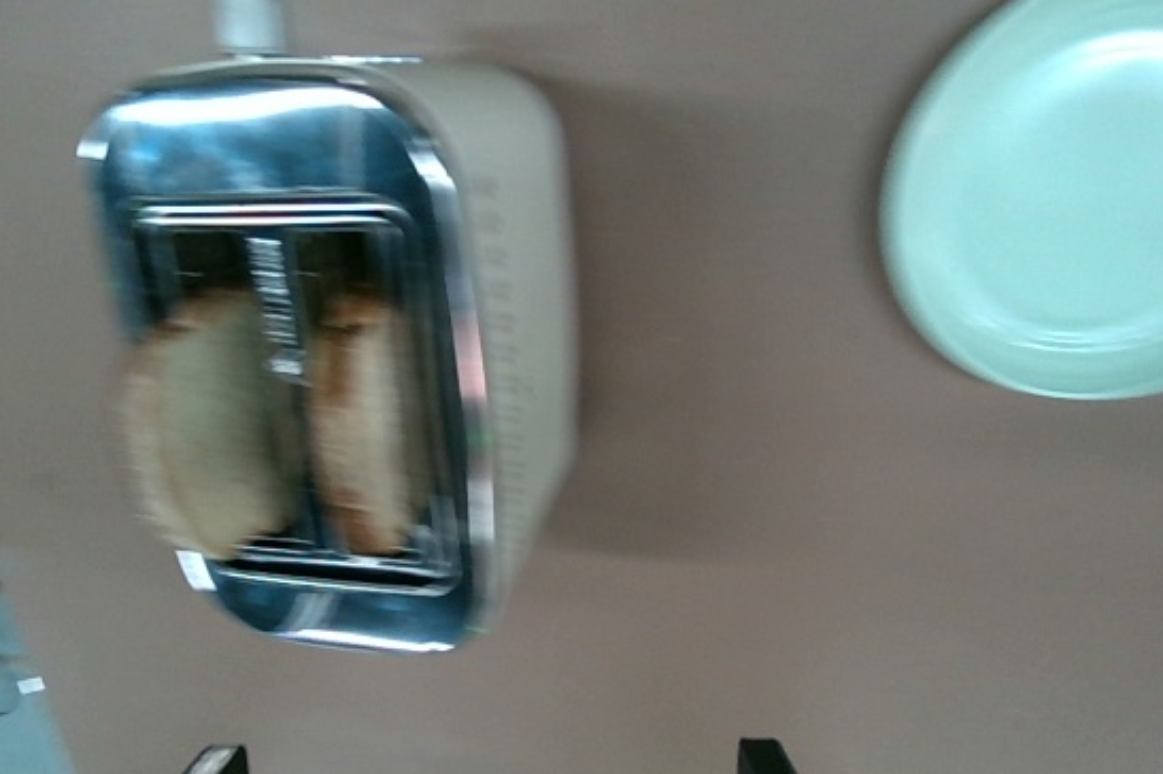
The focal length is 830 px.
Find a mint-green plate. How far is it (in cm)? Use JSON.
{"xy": [1051, 205], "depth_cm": 39.2}
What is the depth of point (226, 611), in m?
0.391
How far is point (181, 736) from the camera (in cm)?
71.8
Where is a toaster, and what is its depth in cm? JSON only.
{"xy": [285, 179], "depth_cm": 28.8}
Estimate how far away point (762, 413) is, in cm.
47.7
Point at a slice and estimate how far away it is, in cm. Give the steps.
Position in the image: (215, 449)
Opposite edges: (172, 319), (245, 539)
Size in pixels = √((245 - 172)² + (539 - 319)²) = 232 px
Physical size ≈ 9.6 cm
Depth = focal length × physical size / size in pixels = 830 × 9.6 / 232 = 34.3 cm
